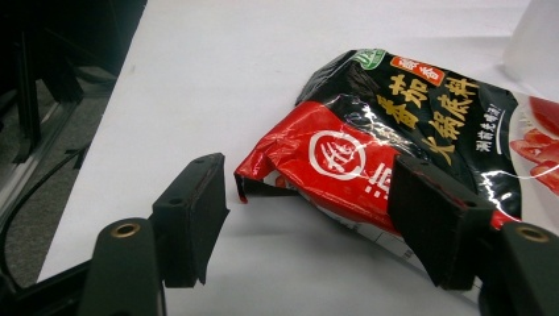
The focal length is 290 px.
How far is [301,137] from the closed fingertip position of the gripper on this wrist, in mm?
19

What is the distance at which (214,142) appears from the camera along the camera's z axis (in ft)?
0.54

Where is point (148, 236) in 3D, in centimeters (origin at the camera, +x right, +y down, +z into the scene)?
(-2.8, 1.7, 6.2)

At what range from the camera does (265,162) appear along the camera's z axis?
0.377ft

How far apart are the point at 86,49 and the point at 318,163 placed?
4.442ft

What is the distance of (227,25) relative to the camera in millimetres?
272

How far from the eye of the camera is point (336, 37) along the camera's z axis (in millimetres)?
263

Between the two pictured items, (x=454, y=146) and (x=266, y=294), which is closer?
(x=266, y=294)

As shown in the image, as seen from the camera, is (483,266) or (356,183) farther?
(356,183)

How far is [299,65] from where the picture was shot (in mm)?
227

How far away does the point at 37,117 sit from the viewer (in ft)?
3.30

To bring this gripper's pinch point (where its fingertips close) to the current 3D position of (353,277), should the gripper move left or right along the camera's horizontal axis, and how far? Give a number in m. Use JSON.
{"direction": "right", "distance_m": 0.020}

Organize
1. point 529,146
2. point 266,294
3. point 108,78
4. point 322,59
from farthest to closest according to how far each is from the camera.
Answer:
point 108,78 > point 322,59 > point 529,146 > point 266,294

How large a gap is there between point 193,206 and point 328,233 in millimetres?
75

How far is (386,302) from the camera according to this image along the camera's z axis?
0.11 meters

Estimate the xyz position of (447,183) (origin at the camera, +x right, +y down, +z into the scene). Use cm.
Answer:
(4.4, 0.7, 7.4)

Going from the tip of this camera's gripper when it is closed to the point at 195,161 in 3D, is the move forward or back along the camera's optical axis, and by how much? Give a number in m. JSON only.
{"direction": "back", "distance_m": 0.017}

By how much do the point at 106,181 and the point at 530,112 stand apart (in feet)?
0.74

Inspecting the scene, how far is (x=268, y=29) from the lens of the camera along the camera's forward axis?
10.60 inches

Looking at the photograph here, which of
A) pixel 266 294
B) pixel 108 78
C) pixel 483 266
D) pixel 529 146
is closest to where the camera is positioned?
pixel 483 266

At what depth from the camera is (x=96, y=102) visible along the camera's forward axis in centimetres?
114.1

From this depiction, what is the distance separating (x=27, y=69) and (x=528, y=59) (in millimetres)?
1335

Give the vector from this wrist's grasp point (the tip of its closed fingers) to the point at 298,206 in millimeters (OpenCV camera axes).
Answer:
(-1, 16, 24)

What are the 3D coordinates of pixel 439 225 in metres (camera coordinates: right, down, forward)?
(0.040, 0.017, 0.070)

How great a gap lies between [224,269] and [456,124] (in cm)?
13.4

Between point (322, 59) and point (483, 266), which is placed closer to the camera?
point (483, 266)

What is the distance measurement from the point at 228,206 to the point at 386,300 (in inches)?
3.02
